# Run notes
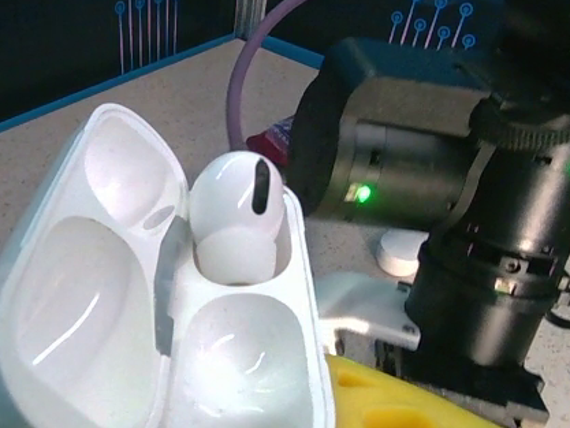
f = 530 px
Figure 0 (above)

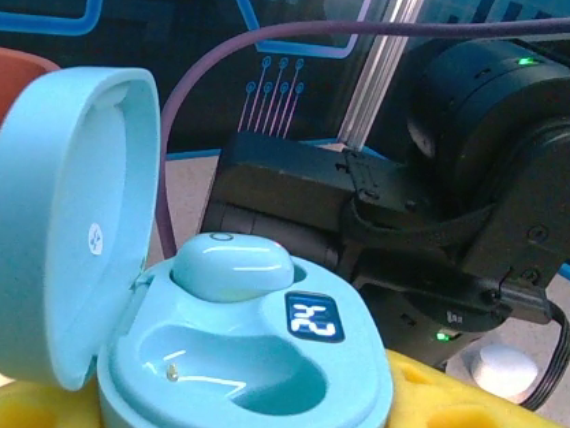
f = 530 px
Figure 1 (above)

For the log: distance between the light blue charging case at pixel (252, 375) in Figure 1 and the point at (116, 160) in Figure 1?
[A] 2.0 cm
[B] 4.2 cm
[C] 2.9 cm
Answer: [B] 4.2 cm
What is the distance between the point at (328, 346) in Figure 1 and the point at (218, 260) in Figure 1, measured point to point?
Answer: 2.2 cm
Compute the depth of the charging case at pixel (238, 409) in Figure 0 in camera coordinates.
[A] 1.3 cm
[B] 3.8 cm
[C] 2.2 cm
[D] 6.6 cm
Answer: [D] 6.6 cm
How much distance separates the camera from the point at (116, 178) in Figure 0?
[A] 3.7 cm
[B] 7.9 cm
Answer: [B] 7.9 cm
